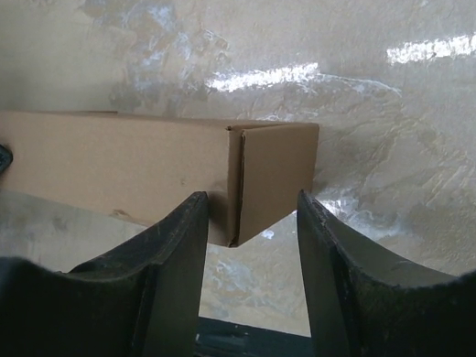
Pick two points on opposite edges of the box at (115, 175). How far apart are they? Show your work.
Actual size: about 18.8 cm
Opposite edges: (7, 169), (310, 187)
Size in the image = sqrt((310 - 7)^2 + (187 - 169)^2) = 304 px
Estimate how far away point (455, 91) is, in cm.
18.7
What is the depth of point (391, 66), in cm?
20.0
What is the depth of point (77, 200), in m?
0.19
